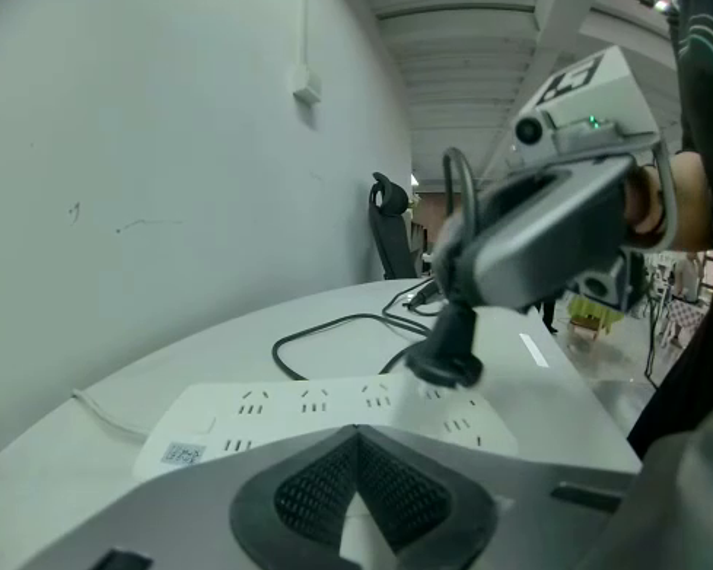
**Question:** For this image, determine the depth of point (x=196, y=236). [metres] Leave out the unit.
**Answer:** 0.325

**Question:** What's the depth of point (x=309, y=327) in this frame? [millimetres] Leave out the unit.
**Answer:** 321

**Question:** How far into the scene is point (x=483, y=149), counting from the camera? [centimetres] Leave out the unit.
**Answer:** 344.8

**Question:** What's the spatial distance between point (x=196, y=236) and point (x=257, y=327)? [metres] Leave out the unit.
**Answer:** 0.189

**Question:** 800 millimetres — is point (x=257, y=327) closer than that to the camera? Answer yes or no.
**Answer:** Yes.

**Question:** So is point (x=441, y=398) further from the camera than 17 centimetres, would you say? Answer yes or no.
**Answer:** No.

